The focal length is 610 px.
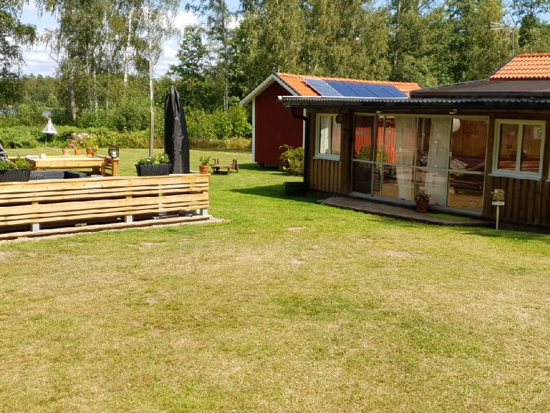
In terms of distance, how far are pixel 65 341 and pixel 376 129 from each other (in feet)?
37.3

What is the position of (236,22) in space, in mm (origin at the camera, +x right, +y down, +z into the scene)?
(-2795, -13575, 44812)

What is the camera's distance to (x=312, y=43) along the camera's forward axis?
3670 cm

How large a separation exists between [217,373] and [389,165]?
1116 centimetres

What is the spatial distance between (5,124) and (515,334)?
118 ft

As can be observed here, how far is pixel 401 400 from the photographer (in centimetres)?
474

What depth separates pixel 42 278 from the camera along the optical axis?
8286mm

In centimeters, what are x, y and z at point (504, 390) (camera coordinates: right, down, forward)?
(187, 150, 489)

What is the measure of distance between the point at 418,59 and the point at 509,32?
318 inches

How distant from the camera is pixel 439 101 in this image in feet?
43.4

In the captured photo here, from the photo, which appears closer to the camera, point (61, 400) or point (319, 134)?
point (61, 400)

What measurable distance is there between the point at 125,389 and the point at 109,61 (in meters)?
40.4

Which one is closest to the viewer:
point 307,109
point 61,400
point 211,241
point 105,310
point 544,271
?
point 61,400

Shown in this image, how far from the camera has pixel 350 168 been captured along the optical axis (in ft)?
54.7

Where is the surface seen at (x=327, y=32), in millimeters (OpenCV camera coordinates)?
(3260, -10720, 37106)

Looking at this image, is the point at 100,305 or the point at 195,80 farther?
the point at 195,80

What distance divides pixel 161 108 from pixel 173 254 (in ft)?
106

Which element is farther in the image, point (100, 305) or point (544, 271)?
point (544, 271)

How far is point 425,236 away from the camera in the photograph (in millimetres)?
11587

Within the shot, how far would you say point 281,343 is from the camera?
5935 millimetres

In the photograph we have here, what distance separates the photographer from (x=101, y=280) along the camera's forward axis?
26.9 ft

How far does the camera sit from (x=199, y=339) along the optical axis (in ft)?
19.8

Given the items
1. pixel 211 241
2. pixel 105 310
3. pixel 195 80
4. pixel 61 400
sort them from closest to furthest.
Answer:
pixel 61 400, pixel 105 310, pixel 211 241, pixel 195 80
